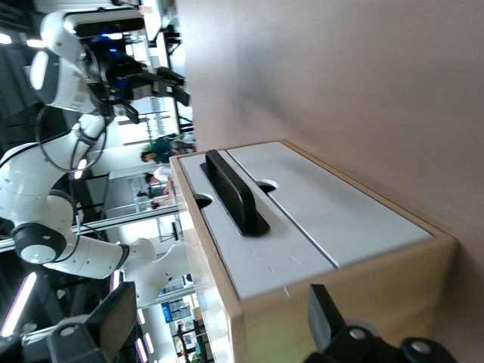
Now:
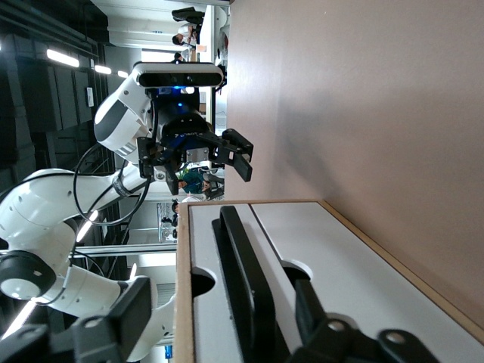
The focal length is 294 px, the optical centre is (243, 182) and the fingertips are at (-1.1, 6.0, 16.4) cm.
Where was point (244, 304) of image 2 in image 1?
[235, 204]
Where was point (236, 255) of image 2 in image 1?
[224, 177]
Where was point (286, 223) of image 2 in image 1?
[256, 158]
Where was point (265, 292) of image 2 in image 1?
[247, 191]
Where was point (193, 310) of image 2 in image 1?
[202, 215]
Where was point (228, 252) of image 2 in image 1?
[217, 181]
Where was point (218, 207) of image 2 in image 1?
[202, 154]
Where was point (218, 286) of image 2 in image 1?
[215, 201]
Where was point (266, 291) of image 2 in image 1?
[247, 189]
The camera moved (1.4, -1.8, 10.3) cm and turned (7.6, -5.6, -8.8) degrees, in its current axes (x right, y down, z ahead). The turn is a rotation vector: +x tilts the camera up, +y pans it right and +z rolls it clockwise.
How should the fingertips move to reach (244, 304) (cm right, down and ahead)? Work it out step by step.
Same point in image 1: (235, 204)
Lens distortion: small
Without the rotation = (235, 204) rotated by (-7.6, 5.6, 8.8) degrees = (257, 244)
Parallax in y = 244 - 304 = -60 px
Pixels from centre = 244 - 182 = 62 px
Depth = (focal length × move down - pixels from centre × move ahead) / parallax = (294 × (-1.8) - 62 × 10.3) / (-60) = (-529.2 - 638.6) / (-60) = -1167.8 / (-60) = 19.5 cm
Right of the camera = (x - centre x) × depth / focal length = (244 - 243) × 19.5 / 294 = 0.1 cm
Down from the camera = (y - centre y) × depth / focal length = (304 - 182) × 19.5 / 294 = 8.1 cm
From the fingertips = (right, down, depth) - fingertips = (0.1, 8.1, 19.5) - (-1.1, 6.0, 16.4) = (1.2, 2.1, 3.1) cm
Between the fingers? no
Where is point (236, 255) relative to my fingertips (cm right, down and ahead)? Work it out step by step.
Same point in image 1: (224, 177)
Lens distortion: small
Without the rotation = (224, 177) rotated by (-7.6, 5.6, 8.8) degrees = (251, 215)
Parallax in y = 215 - 255 = -40 px
Pixels from centre = 215 - 182 = 33 px
Depth = (focal length × move down - pixels from centre × move ahead) / parallax = (294 × (-1.8) - 33 × 10.3) / (-40) = (-529.2 - 339.9) / (-40) = -869.1 / (-40) = 21.7 cm
Right of the camera = (x - centre x) × depth / focal length = (236 - 243) × 21.7 / 294 = -0.5 cm
Down from the camera = (y - centre y) × depth / focal length = (255 - 182) × 21.7 / 294 = 5.4 cm
From the fingertips = (right, down, depth) - fingertips = (-0.5, 5.4, 21.7) - (-1.1, 6.0, 16.4) = (0.6, -0.6, 5.3) cm
Between the fingers? no
